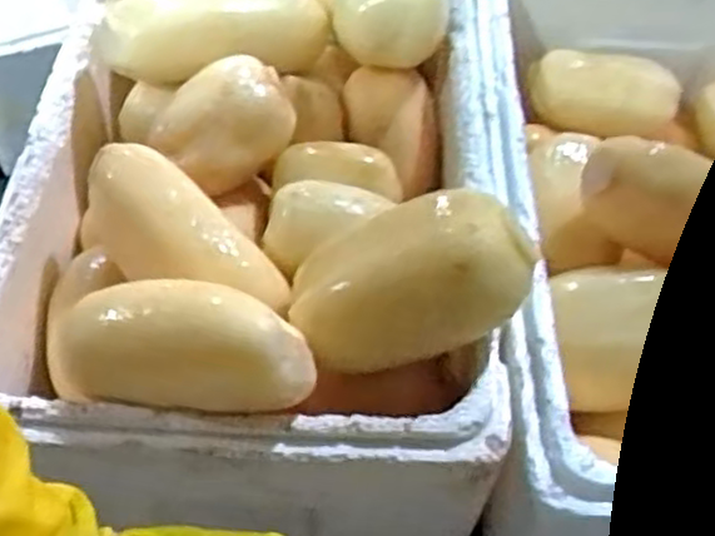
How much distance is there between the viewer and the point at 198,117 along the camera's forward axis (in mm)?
514

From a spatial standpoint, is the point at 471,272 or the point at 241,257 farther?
the point at 241,257

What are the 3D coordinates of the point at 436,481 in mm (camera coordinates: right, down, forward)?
(40, 109, 427)

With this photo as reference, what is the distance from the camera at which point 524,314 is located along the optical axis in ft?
1.497

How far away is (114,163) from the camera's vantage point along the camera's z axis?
484mm

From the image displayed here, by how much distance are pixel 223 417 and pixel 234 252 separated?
0.343ft

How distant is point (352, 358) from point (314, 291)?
40mm

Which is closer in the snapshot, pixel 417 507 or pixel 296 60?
pixel 417 507

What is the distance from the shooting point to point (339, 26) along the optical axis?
591 millimetres

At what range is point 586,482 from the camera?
1.310 feet

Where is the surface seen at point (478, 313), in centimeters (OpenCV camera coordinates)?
(5.8, 2.2, 40.0)

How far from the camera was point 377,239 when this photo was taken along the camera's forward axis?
0.425m

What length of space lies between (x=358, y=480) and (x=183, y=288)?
133 millimetres

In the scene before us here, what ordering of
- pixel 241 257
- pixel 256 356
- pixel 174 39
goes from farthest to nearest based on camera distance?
1. pixel 174 39
2. pixel 241 257
3. pixel 256 356

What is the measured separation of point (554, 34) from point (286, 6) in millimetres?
236

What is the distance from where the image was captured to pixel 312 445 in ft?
1.355

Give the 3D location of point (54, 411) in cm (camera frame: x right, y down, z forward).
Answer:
(-15.0, 7.1, 41.1)

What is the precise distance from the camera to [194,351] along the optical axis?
1.262 feet

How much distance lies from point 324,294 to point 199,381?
7.5 cm

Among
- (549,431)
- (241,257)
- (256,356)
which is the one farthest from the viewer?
(241,257)

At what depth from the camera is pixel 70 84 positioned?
22.27 inches

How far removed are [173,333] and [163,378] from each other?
2.4 centimetres

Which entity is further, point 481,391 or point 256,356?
point 481,391
